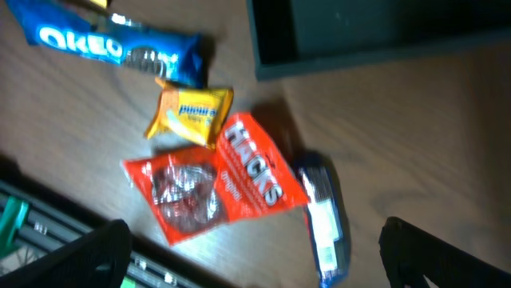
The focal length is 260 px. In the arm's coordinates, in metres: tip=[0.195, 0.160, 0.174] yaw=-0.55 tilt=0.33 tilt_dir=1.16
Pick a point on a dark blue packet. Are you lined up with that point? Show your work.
Dark blue packet: at (116, 41)
Spot straight below the gripper: (261, 164)
Error right in the image: about -0.133 m
Error up in the image: about 0.112 m
Image right, in the arm's axes = (cos(yaw), sin(yaw)) = (cos(-0.55), sin(-0.55)) = (0.853, -0.523)
Image up, in the arm's axes = (-sin(yaw), cos(yaw)) = (0.523, 0.853)
Move = error right * image right + error up * image up = -0.133 * (0.853, -0.523) + 0.112 * (0.523, 0.853) = (-0.055, 0.165) m
Goal = tip + move = (0.195, 0.160) + (-0.055, 0.165) = (0.140, 0.325) m
Length of the move = sqrt((-0.055)^2 + 0.165^2) = 0.174 m
Lined up (within 0.02 m)? 0.174 >= 0.02, so no
